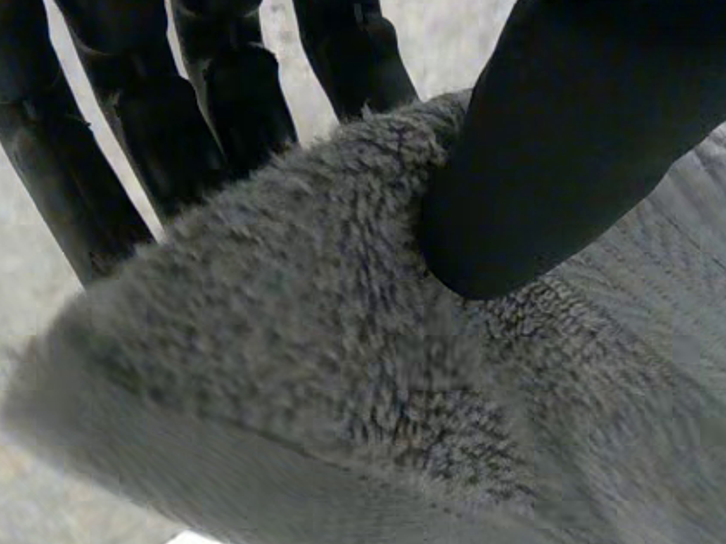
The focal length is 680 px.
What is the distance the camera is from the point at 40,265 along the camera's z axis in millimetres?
573

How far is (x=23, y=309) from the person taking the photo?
0.57 metres

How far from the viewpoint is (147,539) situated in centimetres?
60.6

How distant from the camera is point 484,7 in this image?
0.75 m

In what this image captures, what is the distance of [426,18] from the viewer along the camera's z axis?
0.72 meters

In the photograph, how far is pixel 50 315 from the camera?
0.58m

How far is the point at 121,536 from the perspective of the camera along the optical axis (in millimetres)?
598
